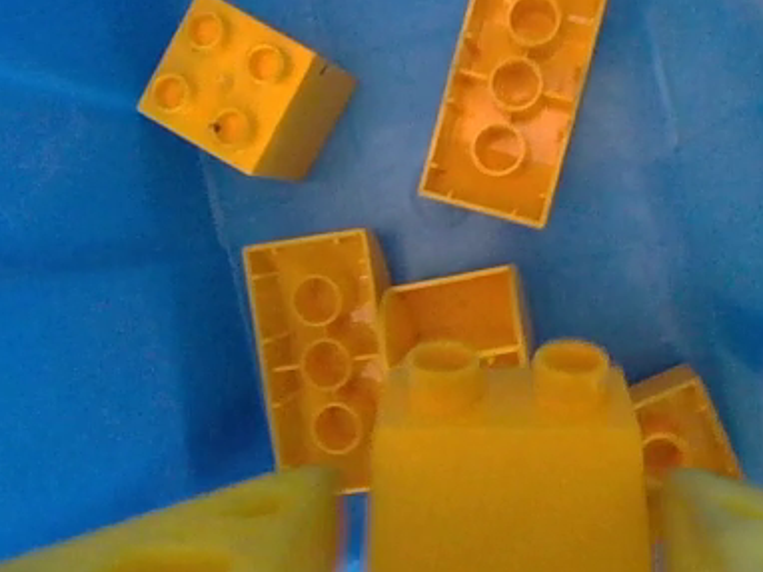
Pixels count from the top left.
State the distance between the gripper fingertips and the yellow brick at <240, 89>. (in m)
0.12
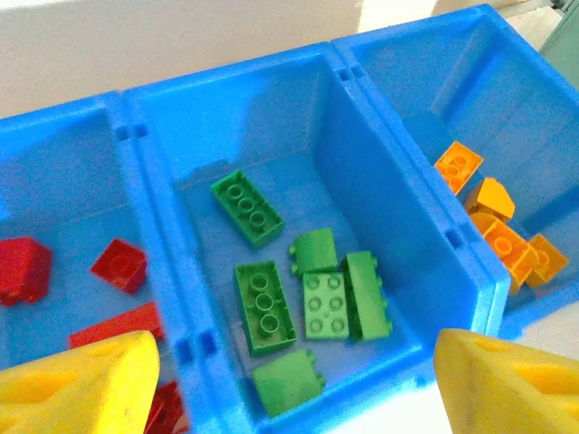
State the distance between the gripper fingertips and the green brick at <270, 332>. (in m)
0.16
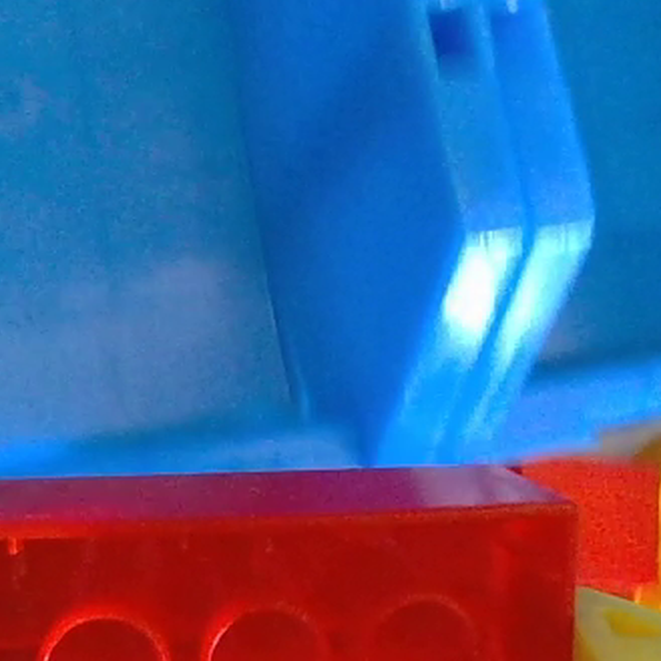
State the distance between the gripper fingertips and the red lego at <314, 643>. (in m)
0.02
